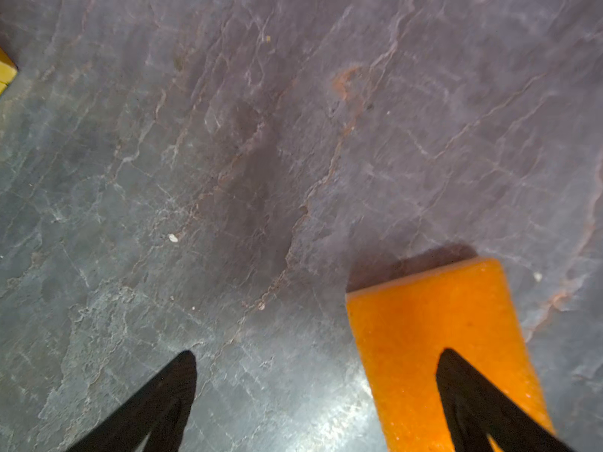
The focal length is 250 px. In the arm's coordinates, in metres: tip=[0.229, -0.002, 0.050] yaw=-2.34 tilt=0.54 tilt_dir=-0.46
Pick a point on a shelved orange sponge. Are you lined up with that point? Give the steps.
Shelved orange sponge: at (447, 306)
Going straight down, the gripper lands at: (324, 323)
Offset right in the picture ~ 0.057 m
Offset up in the picture ~ 0.016 m
Picture right, in the arm's axes = (cos(yaw), sin(yaw)) = (cos(-2.34), sin(-2.34)) = (-0.696, -0.718)
Picture up, in the arm's axes = (-sin(yaw), cos(yaw)) = (0.718, -0.696)
Move = offset right * picture right + offset up * picture up = 0.057 * (-0.696, -0.718) + 0.016 * (0.718, -0.696) = (-0.028, -0.052) m
Target = tip + move = (0.229, -0.002) + (-0.028, -0.052) = (0.201, -0.054) m
Distance to move = sqrt((-0.028)**2 + (-0.052)**2) = 0.059 m
Lined up (within 0.02 m)? 0.059 >= 0.02, so no
